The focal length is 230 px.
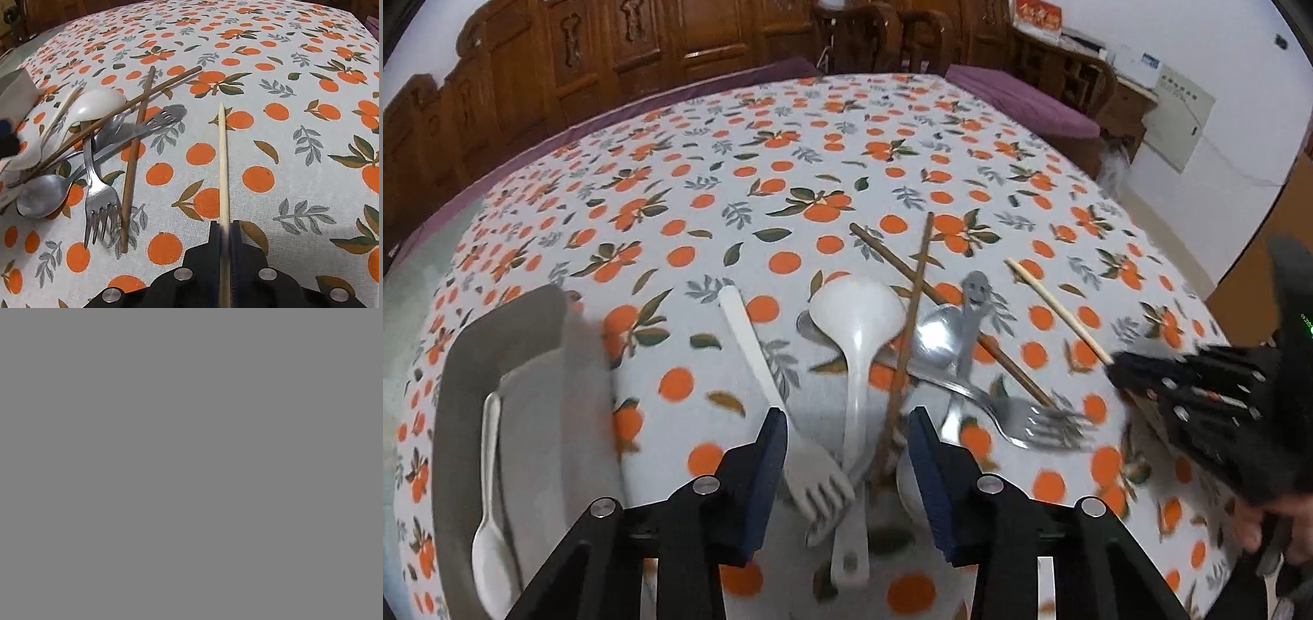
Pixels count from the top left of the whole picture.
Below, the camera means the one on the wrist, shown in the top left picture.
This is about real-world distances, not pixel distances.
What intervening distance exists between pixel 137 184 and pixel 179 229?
1.83 inches

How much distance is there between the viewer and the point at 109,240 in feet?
0.441

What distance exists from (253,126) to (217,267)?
12.1cm

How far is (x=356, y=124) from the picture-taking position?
16.1 centimetres

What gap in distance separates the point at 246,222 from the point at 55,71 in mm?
401

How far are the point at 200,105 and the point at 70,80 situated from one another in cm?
22.3

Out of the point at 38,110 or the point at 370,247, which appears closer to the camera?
the point at 370,247

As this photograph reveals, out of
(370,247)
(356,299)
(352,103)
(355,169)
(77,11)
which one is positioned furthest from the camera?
(77,11)

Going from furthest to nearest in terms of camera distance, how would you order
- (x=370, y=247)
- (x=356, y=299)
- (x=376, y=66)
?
(x=376, y=66)
(x=370, y=247)
(x=356, y=299)

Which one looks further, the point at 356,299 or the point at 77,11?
the point at 77,11

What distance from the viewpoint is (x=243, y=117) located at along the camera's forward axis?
0.183m

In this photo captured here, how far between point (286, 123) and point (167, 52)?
191mm

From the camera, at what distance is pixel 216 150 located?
0.165 m

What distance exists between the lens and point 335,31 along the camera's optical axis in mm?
297

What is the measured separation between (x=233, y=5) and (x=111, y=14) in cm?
36.1

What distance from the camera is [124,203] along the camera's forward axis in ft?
0.491

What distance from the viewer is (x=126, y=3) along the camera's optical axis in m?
1.154

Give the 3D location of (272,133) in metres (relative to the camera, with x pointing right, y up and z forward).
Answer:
(0.063, 0.016, 0.167)

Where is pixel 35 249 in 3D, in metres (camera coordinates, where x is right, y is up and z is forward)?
(-0.123, -0.069, 0.137)

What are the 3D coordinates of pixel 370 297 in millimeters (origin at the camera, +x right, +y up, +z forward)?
(100, -81, 79)

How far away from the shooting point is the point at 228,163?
0.156m

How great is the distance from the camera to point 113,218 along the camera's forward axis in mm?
144

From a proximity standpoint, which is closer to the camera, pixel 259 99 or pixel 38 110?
pixel 259 99
